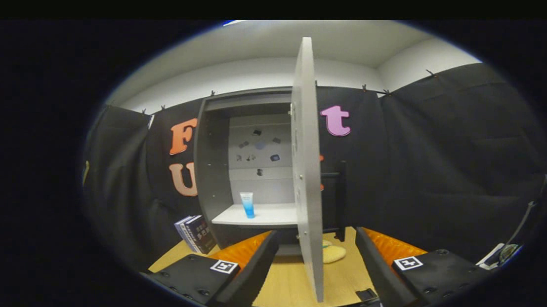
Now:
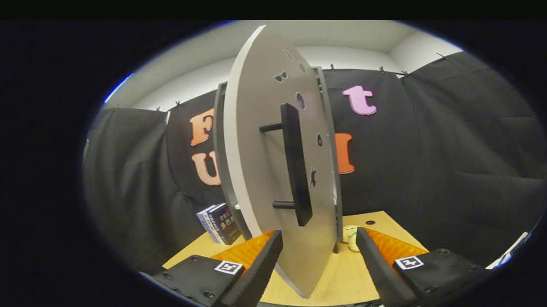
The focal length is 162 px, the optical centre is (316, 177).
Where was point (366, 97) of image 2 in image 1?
[343, 118]
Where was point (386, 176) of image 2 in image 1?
[355, 195]
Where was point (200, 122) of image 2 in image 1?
[181, 131]
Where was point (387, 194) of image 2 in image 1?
[355, 212]
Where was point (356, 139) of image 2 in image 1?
[327, 160]
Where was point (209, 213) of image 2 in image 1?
[186, 225]
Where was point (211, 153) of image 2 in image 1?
[189, 165]
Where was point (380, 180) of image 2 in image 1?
[349, 198]
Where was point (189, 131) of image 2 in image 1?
[170, 139]
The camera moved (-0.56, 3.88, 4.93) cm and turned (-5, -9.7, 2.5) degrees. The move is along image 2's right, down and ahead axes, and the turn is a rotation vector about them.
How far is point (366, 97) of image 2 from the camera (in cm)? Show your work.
Match in image 1: (343, 118)
Lens distortion: too large to triangulate
Depth ≈ 86.5 cm
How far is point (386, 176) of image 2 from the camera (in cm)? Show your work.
Match in image 1: (355, 195)
Lens distortion: small
Corrected for the turn = (355, 195) rotated by (5, 9.7, -2.5) degrees = (386, 179)
Disparity in y = 179 − 176 = 3 px, too small to triangulate
Depth ≈ 93.9 cm
